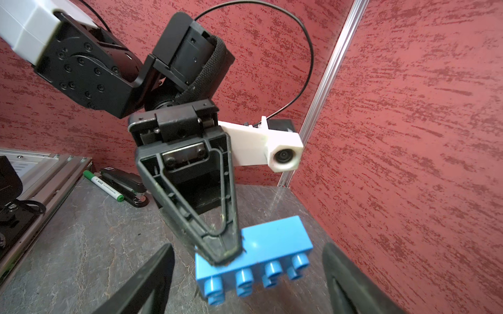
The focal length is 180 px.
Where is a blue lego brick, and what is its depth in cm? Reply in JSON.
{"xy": [276, 242], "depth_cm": 9.8}
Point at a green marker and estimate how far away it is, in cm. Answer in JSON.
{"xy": [112, 192], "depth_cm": 43.3}
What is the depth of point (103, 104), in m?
0.17
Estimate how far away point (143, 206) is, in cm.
44.2
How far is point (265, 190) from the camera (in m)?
0.71
